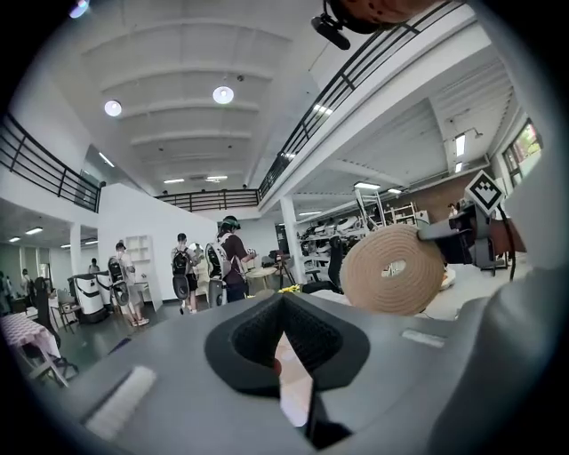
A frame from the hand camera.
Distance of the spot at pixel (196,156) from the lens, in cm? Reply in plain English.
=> The camera sees the spot at pixel (196,156) at a depth of 552.0 cm.
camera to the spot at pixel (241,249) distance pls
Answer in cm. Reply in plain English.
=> The distance from the camera to the spot at pixel (241,249) is 165.2 cm.
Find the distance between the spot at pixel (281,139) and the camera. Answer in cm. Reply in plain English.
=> In this image, the depth of the spot at pixel (281,139) is roughly 540.5 cm.
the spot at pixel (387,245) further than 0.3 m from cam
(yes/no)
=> No.
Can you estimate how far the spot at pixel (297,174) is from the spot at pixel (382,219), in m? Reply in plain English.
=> The straight-line distance between the spot at pixel (382,219) and the spot at pixel (297,174) is 1.836 m.
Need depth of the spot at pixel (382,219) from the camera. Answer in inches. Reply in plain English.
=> Along the camera's viewing axis, the spot at pixel (382,219) is 72.1 in out.
